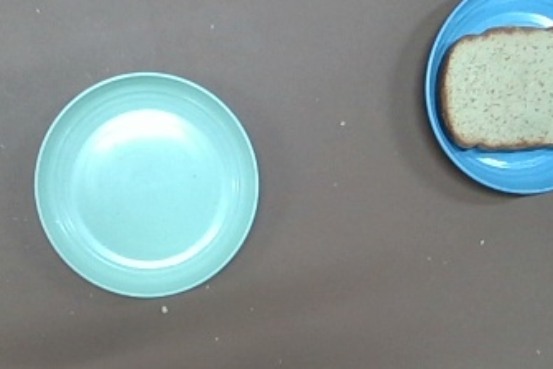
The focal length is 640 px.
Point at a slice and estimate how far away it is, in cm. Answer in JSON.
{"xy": [515, 83], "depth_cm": 56.8}
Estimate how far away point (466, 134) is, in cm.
57.2
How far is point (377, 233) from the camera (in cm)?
60.6
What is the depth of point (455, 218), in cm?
60.7
